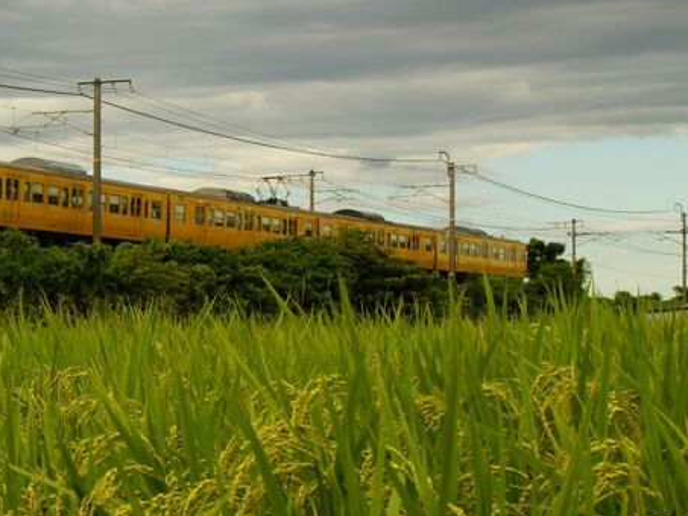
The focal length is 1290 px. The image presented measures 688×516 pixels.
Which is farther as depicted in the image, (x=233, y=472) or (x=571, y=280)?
(x=571, y=280)

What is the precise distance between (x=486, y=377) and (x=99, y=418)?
38.5 inches

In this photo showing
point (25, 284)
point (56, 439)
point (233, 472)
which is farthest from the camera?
point (25, 284)

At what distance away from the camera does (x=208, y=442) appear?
2.60 m

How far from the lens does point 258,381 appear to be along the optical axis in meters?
3.16

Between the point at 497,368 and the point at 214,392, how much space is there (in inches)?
27.5

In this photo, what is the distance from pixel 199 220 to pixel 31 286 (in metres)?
16.8

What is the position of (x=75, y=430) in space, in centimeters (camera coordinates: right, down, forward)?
(-72, 46, 338)

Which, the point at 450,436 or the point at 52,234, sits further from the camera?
the point at 52,234

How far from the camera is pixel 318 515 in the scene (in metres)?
2.18

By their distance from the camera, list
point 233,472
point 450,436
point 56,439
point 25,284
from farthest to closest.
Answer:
point 25,284 → point 56,439 → point 233,472 → point 450,436

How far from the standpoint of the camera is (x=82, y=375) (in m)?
4.20

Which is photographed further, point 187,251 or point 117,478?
point 187,251

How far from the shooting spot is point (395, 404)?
2.61 meters

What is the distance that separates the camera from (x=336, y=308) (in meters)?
4.57

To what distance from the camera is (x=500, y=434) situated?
7.60ft

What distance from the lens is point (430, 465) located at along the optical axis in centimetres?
239

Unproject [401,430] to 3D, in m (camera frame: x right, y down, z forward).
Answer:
(0.11, 0.33, 2.45)

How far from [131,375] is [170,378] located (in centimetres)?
50

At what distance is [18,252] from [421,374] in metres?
27.8

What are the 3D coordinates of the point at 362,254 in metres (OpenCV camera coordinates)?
(0.59, -0.11, 44.59)

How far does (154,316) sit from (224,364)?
2467mm

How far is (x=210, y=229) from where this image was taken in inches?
1762
